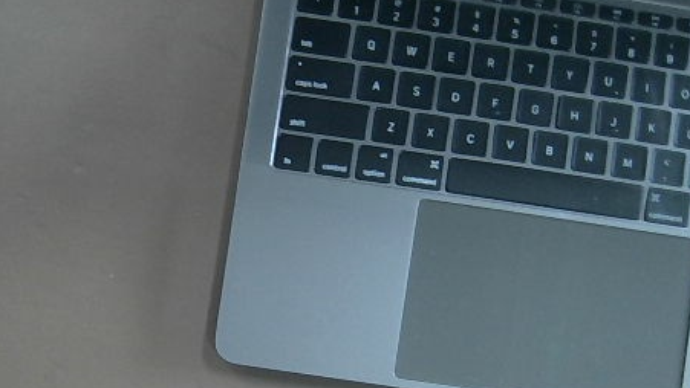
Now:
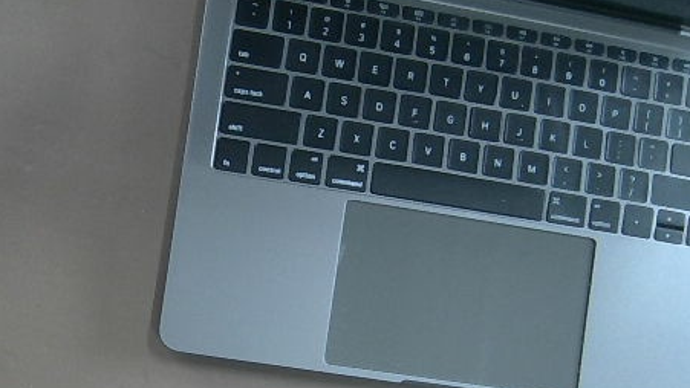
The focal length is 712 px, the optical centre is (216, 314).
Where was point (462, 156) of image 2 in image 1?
[549, 150]
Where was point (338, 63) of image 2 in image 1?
[410, 50]
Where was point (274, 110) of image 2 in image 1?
[339, 103]
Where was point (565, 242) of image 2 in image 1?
[665, 243]
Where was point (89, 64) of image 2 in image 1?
[141, 59]
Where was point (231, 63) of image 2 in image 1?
[293, 53]
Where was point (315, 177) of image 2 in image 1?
[385, 175]
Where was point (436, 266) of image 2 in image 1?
[519, 271]
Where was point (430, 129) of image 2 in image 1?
[513, 120]
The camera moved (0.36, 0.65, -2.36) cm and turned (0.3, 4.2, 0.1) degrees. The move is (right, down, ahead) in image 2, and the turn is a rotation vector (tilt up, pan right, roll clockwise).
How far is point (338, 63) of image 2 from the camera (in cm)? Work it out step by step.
Same point in image 1: (410, 50)
Lens distortion: small
With the camera's turn undone = (410, 50) rotated by (-0.3, -4.2, -0.1) degrees = (354, 58)
Disparity in x = 354 - 338 = 16 px
Pixels from centre = 354 - 216 = 138 px
Depth = (focal length × move right - pixels from centre × move ahead) / disparity = (712 × 0.36 - 138 × (-2.36)) / 16 = (256.32 - (-325.68)) / 16 = 582 / 16 = 36.4 cm
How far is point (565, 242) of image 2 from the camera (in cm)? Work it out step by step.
Same point in image 1: (665, 243)
Lens distortion: small
With the camera's turn undone = (665, 243) rotated by (-0.3, -4.2, -0.1) degrees = (595, 249)
Disparity in x = 595 - 565 = 30 px
Pixels from centre = 595 - 216 = 379 px
Depth = (focal length × move right - pixels from centre × move ahead) / disparity = (712 × 0.36 - 379 × (-2.36)) / 30 = (256.32 - (-894.44)) / 30 = 1150.76 / 30 = 38.4 cm
